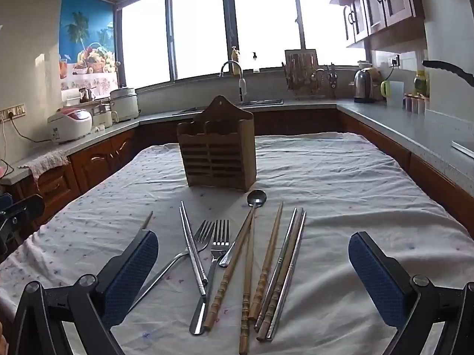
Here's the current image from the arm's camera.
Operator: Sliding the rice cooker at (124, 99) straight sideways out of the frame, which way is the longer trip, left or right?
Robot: right
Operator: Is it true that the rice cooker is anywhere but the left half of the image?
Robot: no
